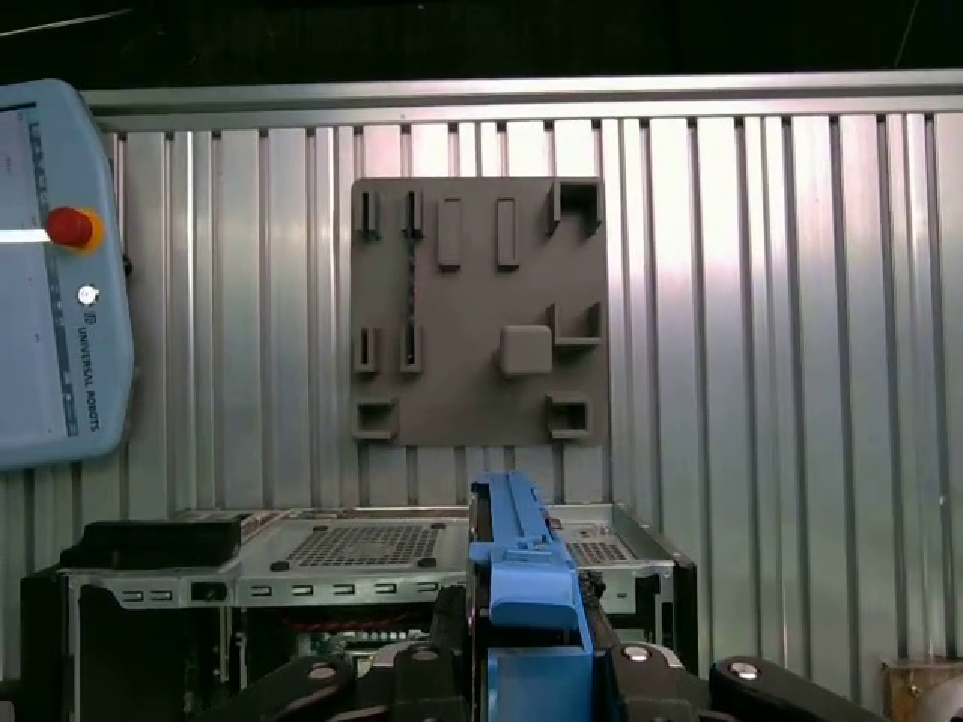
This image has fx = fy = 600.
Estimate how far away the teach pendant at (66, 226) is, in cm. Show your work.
Real size: about 28.9 cm
Opposite edges: (66, 84), (66, 461)
Size in the image = 461 - 84 = 377 px
Distance from the camera = focal length * real size / size in the image = 600 * 28.9 / 377 = 46.0 cm
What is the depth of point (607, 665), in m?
0.120
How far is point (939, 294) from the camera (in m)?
0.488
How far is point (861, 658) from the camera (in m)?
0.482
